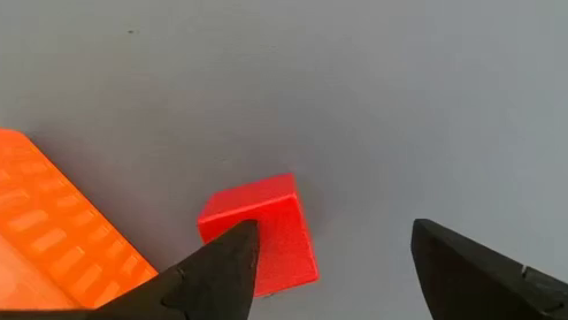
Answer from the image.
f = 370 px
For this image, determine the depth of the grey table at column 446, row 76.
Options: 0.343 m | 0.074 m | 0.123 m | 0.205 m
0.123 m
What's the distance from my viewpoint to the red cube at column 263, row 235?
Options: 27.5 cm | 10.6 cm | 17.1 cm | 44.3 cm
10.6 cm
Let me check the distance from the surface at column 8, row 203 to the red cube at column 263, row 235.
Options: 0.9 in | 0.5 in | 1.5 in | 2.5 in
2.5 in
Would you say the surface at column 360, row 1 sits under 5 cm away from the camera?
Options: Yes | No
No
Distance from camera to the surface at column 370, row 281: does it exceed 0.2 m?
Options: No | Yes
No
